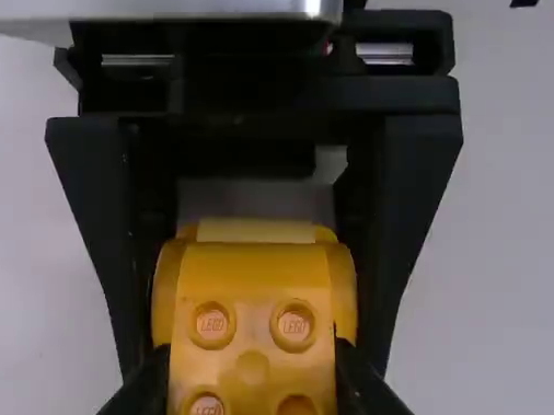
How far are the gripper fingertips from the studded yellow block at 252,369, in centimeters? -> 1.4 cm.
